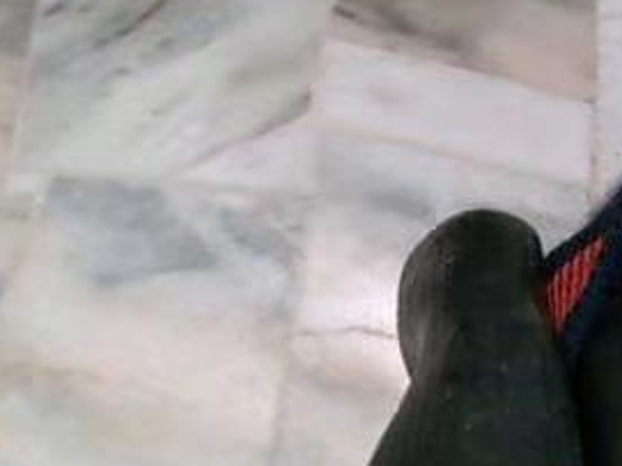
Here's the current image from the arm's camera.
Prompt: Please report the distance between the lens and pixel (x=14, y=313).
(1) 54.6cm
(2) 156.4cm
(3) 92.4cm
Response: (3) 92.4cm

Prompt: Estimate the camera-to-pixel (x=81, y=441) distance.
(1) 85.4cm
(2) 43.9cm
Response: (1) 85.4cm

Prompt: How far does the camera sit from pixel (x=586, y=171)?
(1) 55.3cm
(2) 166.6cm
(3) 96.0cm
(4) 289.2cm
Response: (3) 96.0cm

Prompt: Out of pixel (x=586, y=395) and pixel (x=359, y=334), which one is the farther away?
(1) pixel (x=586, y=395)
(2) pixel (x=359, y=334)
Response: (2) pixel (x=359, y=334)

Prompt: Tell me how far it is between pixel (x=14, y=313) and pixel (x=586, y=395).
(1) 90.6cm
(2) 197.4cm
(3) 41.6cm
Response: (1) 90.6cm

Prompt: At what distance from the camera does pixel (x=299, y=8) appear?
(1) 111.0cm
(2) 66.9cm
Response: (1) 111.0cm

